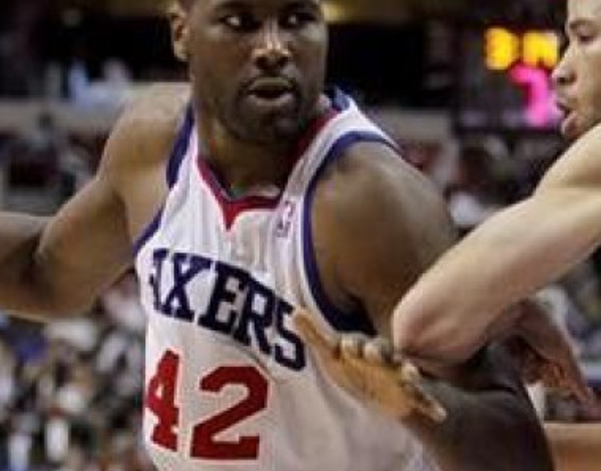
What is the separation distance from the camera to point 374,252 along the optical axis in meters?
8.60

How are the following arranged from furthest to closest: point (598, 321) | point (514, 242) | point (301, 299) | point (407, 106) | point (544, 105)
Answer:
point (407, 106) → point (598, 321) → point (544, 105) → point (301, 299) → point (514, 242)

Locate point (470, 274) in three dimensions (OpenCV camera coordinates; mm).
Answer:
(251, 57, 7416)

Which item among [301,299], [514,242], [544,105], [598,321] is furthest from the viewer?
[598,321]

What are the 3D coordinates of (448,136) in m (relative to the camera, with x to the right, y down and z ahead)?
(1.41, -0.94, 47.87)

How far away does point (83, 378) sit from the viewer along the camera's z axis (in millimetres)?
35384

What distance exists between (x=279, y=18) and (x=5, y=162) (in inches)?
1444

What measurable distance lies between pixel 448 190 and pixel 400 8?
14940 mm

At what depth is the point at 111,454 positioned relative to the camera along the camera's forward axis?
108 ft

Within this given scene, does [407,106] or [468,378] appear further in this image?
[407,106]

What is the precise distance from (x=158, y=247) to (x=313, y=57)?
59 centimetres

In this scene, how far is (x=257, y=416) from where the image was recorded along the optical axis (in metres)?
9.00

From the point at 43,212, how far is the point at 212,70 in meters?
34.3

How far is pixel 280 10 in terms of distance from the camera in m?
8.94

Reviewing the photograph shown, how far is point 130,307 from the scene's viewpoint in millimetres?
38424

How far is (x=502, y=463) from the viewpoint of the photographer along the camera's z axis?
8014mm

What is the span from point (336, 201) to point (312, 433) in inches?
18.7

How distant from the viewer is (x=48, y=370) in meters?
35.6

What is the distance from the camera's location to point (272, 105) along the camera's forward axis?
29.2ft

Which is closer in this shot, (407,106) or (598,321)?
(598,321)

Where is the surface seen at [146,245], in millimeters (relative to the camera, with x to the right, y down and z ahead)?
(-290, 19, 9452)

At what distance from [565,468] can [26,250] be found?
5.20 ft

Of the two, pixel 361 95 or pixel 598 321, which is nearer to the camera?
pixel 598 321
